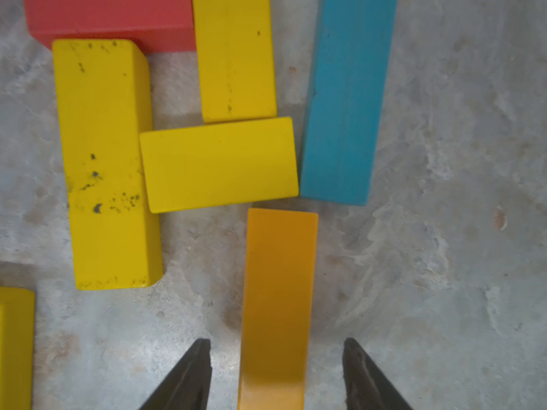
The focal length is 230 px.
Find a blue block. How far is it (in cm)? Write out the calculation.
Pixel: (355, 24)
Endpoints: (308, 94), (381, 103)
Apparent size = √((381 - 308)² + (103 - 94)²) = 74 px
Real size ≈ 3.1 cm
Depth = focal length · real size / apparent size = 230 · 3.1 / 74 = 9.6 cm
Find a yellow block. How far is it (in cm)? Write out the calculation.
Pixel: (102, 70)
Endpoints: (64, 166), (140, 160)
Apparent size = √((140 - 64)² + (166 - 160)²) = 76 px
Real size ≈ 3.0 cm
Depth = focal length · real size / apparent size = 230 · 3.0 / 76 = 9.1 cm
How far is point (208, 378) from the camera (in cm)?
9.3
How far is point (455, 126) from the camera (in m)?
0.11
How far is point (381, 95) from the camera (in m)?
0.10
